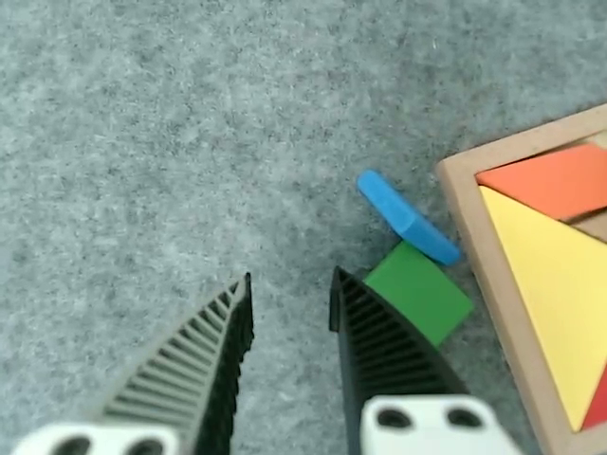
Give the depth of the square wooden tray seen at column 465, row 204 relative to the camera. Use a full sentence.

From the viewpoint of this photo, the square wooden tray seen at column 465, row 204 is 16.3cm away.

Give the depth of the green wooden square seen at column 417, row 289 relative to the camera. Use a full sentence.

From the viewpoint of this photo, the green wooden square seen at column 417, row 289 is 15.7cm away.

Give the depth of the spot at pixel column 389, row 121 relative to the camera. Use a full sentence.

From the viewpoint of this photo, the spot at pixel column 389, row 121 is 17.5cm away.

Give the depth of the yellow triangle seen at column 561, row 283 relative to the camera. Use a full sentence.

From the viewpoint of this photo, the yellow triangle seen at column 561, row 283 is 16.0cm away.

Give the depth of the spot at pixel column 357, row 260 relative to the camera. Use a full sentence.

From the viewpoint of this photo, the spot at pixel column 357, row 260 is 16.9cm away.

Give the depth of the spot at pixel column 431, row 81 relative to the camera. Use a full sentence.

From the viewpoint of this photo, the spot at pixel column 431, row 81 is 17.8cm away.

